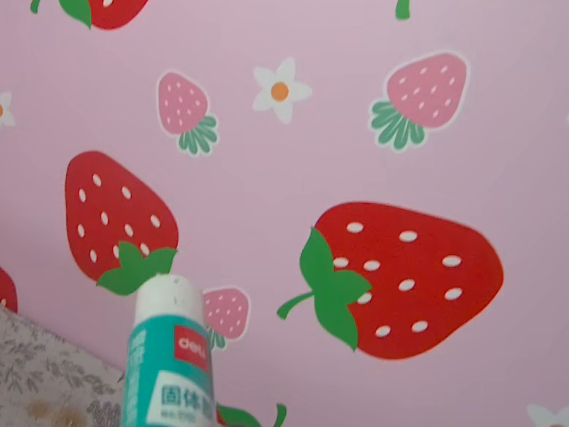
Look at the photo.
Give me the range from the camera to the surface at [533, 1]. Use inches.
approx. 18.3 inches

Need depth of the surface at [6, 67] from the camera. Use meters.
approx. 0.574 meters

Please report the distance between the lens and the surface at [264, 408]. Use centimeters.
approx. 63.1 centimeters

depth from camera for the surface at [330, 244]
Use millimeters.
approx. 556 millimeters

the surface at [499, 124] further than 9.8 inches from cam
yep

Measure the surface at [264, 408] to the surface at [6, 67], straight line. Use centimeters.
approx. 51.8 centimeters

